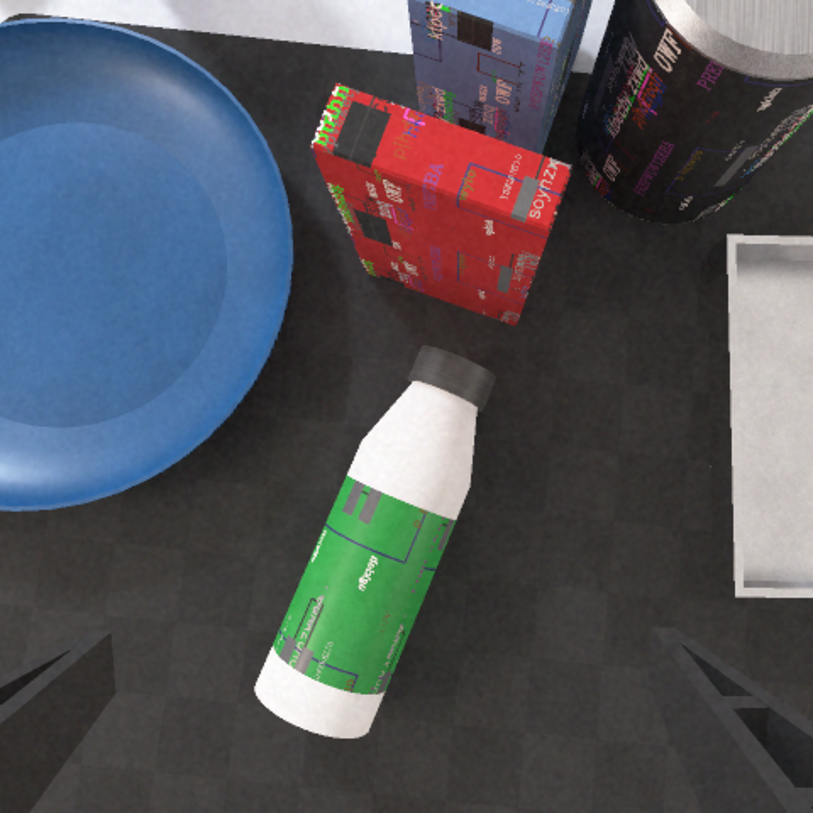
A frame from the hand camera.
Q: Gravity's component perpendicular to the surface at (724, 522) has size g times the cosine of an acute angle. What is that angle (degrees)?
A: around 90 degrees
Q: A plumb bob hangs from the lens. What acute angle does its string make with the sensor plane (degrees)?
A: around 82 degrees
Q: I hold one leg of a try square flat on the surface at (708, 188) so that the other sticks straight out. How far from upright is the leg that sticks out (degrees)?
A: around 90 degrees
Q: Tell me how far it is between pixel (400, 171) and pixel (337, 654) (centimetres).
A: around 14.9cm
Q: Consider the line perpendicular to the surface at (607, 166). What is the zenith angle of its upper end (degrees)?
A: around 90 degrees
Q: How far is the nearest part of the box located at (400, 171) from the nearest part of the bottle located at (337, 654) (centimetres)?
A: around 2.4cm
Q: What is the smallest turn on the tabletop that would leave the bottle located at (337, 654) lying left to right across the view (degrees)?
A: around 67 degrees
